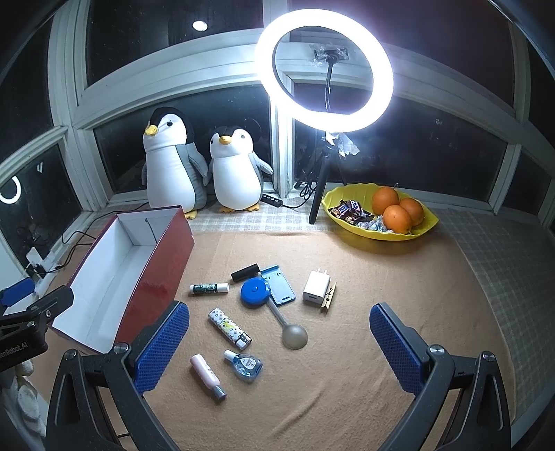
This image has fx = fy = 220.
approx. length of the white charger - 2.1 in
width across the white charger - 1.4 in
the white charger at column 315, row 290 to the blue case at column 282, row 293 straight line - 2.2 in
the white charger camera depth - 13.2 in
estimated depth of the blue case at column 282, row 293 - 13.9 in
